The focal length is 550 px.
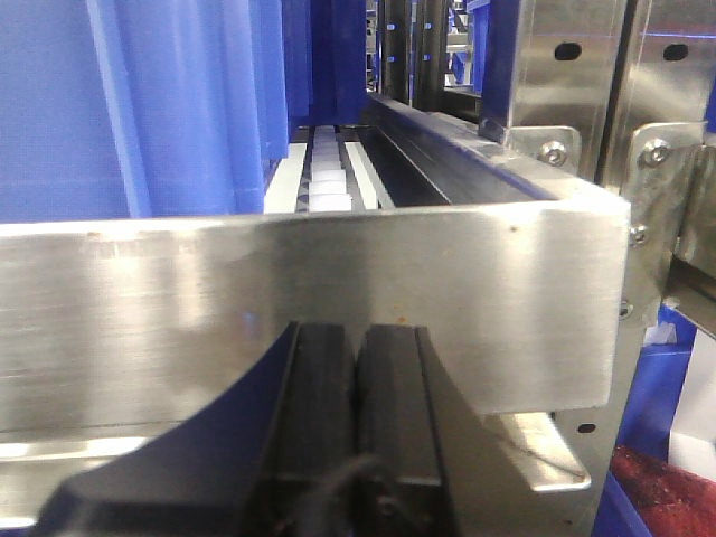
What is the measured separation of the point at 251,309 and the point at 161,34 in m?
0.086

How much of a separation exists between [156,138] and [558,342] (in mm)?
146

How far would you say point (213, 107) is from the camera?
6.71 inches

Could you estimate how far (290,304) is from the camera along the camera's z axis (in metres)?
0.170

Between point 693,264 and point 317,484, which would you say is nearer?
point 317,484

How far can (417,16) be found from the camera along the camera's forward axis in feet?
2.584

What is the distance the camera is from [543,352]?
0.186 metres

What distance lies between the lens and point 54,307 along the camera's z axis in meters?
0.171

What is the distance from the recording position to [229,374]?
0.589ft

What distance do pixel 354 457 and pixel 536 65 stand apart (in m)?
0.236

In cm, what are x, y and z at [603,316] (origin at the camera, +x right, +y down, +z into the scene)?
(8.6, 2.4, 18.6)

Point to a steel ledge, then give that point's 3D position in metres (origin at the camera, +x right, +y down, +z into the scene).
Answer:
(224,303), at (-0.038, 0.019, 0.174)

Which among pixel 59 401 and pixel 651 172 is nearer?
pixel 59 401

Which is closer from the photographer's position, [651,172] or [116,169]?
[116,169]

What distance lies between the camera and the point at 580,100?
10.75 inches

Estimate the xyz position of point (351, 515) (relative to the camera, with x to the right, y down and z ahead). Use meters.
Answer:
(0.001, 0.035, 0.071)

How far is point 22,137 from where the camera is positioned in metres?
0.186

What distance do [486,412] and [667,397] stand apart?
843 millimetres
